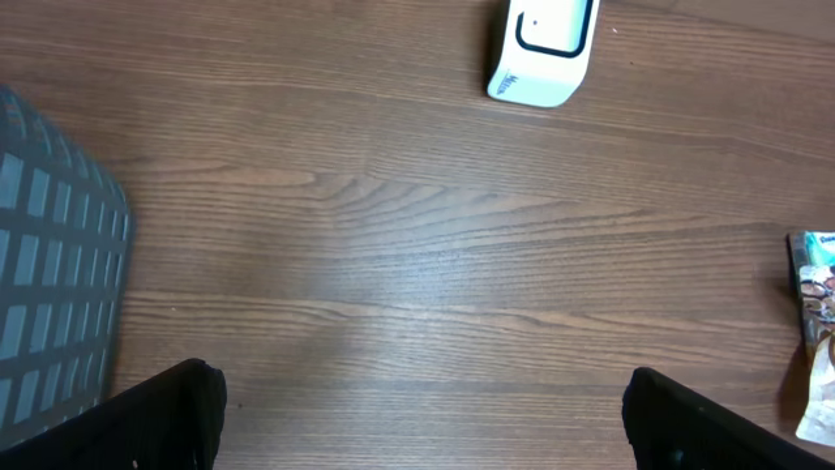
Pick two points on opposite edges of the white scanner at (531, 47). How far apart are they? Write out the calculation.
Physical span ≈ 9.3 cm
Opposite edges: (495, 41), (588, 57)
Apparent span = √((588 - 495)² + (57 - 41)²) = 94 px
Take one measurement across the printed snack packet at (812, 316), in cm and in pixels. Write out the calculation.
Physical span ≈ 22.7 cm
Opposite edges: (812, 233), (812, 440)
Apparent span = 440 - 233 = 207 px
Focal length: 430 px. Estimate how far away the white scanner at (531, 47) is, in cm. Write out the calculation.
Distance from the camera = focal length × physical span / apparent span = 430 × 9.3 / 94 = 42.5 cm
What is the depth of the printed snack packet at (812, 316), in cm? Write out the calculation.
Distance from the camera = focal length × physical span / apparent span = 430 × 22.7 / 207 = 47.2 cm
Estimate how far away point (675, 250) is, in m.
0.480
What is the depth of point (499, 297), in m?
0.435
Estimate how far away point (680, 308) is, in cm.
47.1
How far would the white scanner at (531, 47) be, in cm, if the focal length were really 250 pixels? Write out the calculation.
Distance from the camera = focal length × physical span / apparent span = 250 × 9.3 / 94 = 24.7 cm
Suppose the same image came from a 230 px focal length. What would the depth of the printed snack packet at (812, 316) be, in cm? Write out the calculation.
Distance from the camera = focal length × physical span / apparent span = 230 × 22.7 / 207 = 25.2 cm
